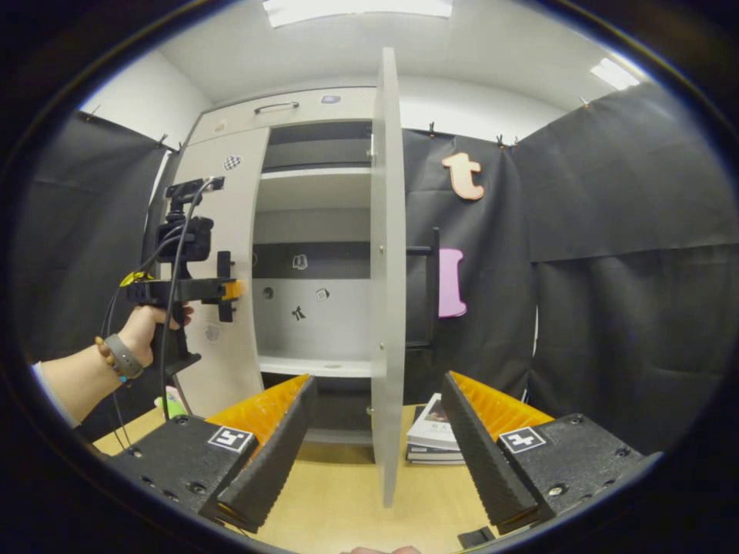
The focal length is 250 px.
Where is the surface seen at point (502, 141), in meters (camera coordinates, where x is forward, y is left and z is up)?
(1.039, -0.731, 0.866)

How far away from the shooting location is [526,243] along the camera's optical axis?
0.995 metres

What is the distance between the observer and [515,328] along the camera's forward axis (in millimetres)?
987

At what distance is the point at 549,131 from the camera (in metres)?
0.734

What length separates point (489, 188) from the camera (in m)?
1.008

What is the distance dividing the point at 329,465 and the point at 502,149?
169.9 centimetres

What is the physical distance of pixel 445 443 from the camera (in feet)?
1.548

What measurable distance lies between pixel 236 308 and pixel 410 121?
1.255 metres

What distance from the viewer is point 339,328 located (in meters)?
0.751

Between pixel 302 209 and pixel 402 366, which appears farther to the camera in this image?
pixel 302 209

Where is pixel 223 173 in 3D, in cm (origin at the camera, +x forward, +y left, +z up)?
(43.1, 32.2, 26.0)

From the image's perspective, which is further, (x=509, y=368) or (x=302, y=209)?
(x=509, y=368)

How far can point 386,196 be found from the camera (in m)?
0.192

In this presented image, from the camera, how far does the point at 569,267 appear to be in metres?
0.792

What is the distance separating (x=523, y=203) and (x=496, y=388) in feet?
3.458

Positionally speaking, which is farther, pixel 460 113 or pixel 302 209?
pixel 460 113

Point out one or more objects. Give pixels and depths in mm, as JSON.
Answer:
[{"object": "stacked books", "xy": [433, 431], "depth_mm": 520}]

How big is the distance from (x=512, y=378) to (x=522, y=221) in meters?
0.880
